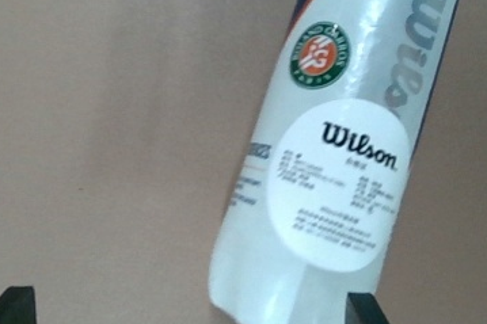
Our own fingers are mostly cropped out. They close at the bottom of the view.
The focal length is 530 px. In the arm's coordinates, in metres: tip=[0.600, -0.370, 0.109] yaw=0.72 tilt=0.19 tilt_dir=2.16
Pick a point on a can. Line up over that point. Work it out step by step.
Can: at (305, 232)
Spot straight below the gripper: (200, 263)
Offset right in the picture ≈ 0.045 m
Offset up in the picture ≈ 0.022 m
Picture right, in the arm's axes = (cos(yaw), sin(yaw)) = (cos(0.72), sin(0.72)) = (0.752, 0.659)
Picture up, in the arm's axes = (-sin(yaw), cos(yaw)) = (-0.659, 0.752)
Move = offset right * picture right + offset up * picture up = 0.045 * (0.752, 0.659) + 0.022 * (-0.659, 0.752) = (0.019, 0.046) m
Goal = tip + move = (0.600, -0.370) + (0.019, 0.046) = (0.619, -0.324) m
Length of the move = sqrt(0.019^2 + 0.046^2) = 0.050 m
Already lined up (within 0.02 m)? 0.050 >= 0.02, so no
